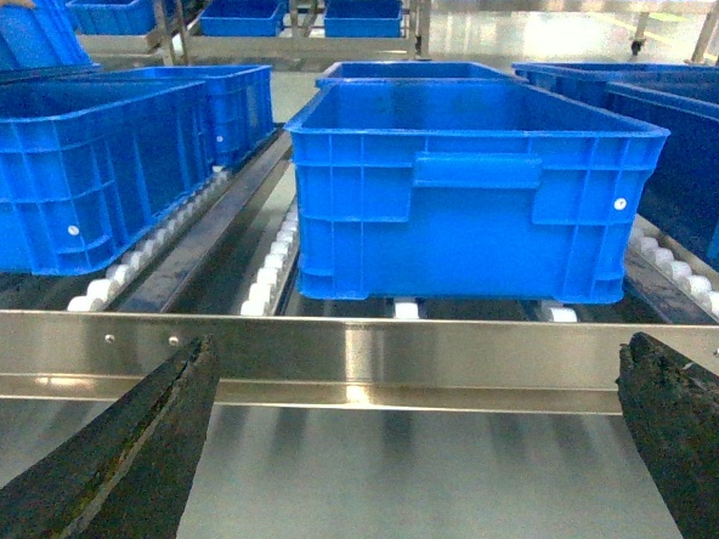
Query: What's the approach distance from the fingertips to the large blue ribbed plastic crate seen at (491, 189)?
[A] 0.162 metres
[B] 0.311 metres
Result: [B]
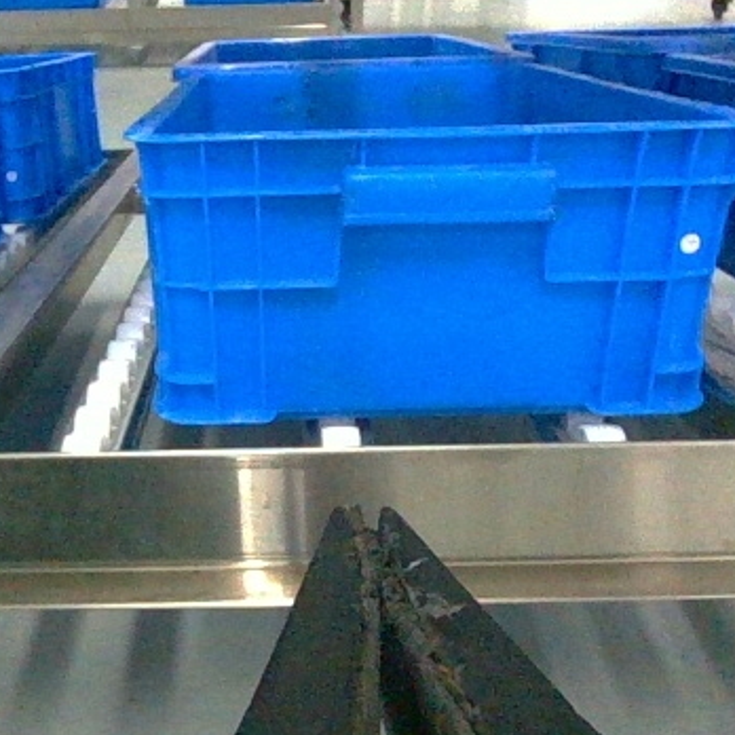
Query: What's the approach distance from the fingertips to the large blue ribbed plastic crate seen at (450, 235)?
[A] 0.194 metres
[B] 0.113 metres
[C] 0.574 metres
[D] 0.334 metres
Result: [D]
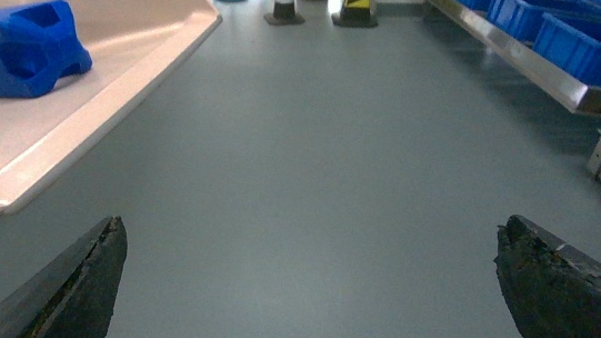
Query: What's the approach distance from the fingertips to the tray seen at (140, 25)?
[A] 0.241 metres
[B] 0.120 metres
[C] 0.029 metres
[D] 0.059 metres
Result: [A]
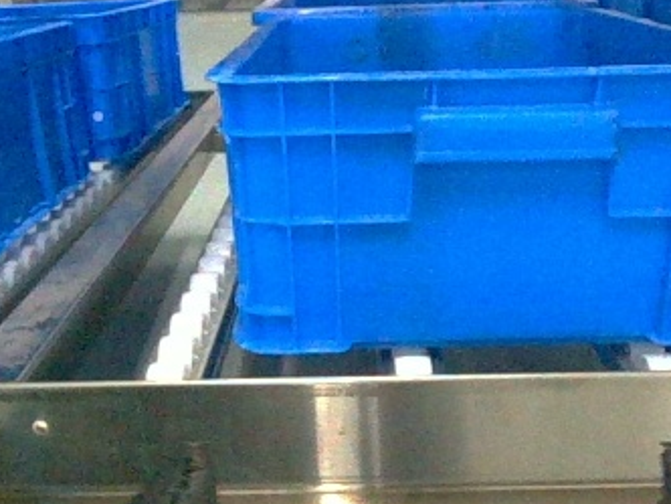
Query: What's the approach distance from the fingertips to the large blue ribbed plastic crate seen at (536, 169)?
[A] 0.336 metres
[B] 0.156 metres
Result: [A]
